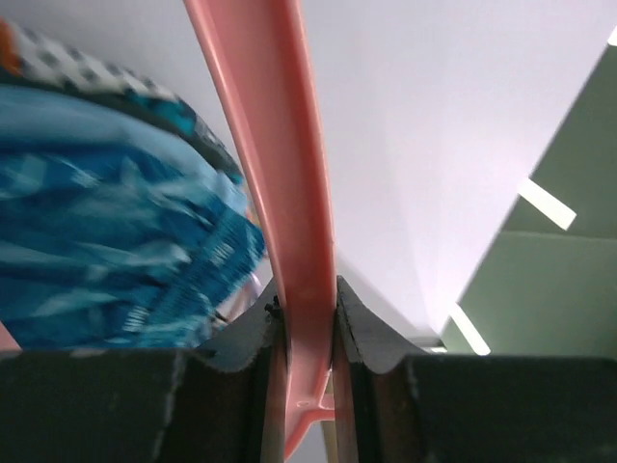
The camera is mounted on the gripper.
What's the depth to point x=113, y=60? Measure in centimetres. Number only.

39.9

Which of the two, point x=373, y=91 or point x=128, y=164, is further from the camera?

point x=373, y=91

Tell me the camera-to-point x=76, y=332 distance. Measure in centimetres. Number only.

24.8

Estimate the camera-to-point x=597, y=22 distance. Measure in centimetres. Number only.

48.0

